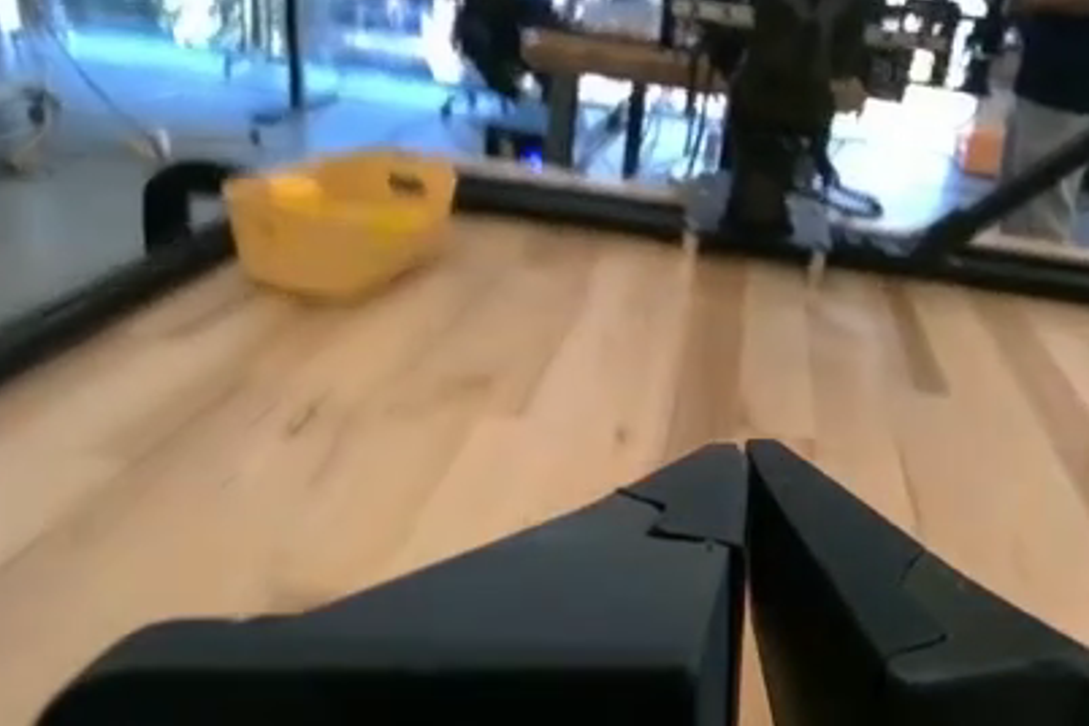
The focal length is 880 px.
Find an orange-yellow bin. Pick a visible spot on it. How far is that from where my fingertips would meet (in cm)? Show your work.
Where the fingertips would meet: pixel (740, 482), depth ≈ 11.0 cm
Orange-yellow bin: pixel (339, 220), depth ≈ 55.1 cm
Forward = object depth - fingertip depth = 55.1 - 11.0 = 44.1 cm
Right of the fingertips ≈ -21.1 cm
Down from the fingertips ≈ -8.7 cm
Total distance = sqrt(forward^2 + right^2 + down^2) = sqrt(44.1^2 + (-21.1)^2 + (-8.7)^2) = 49.7 cm
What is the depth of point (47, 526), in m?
0.338
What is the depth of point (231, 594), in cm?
31.8
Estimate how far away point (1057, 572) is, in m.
0.392
